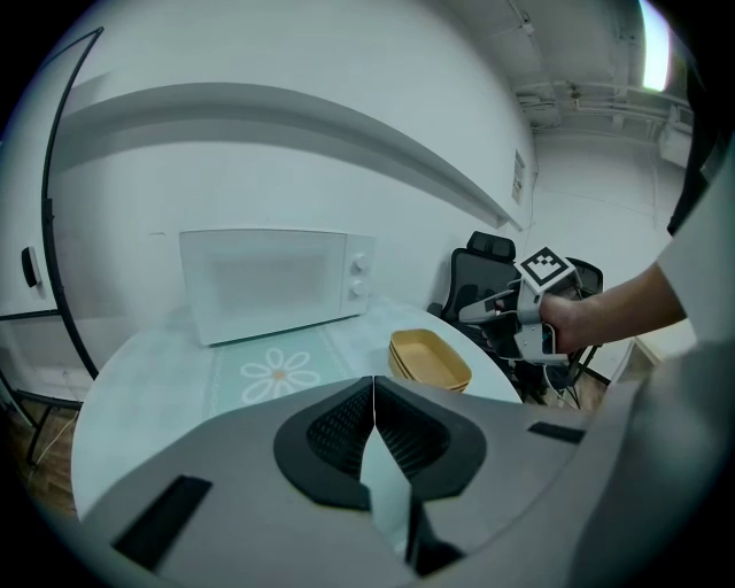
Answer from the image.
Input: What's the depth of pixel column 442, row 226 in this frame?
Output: Maybe 113.8 centimeters.
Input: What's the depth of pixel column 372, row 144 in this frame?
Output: Maybe 69.4 centimeters.
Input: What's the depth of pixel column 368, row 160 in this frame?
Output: Maybe 71.7 centimeters.
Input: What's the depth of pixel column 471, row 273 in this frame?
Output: Maybe 111.4 centimeters.
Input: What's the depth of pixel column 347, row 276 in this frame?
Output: Maybe 46.2 centimeters.
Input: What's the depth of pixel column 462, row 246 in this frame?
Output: Maybe 134.8 centimeters.
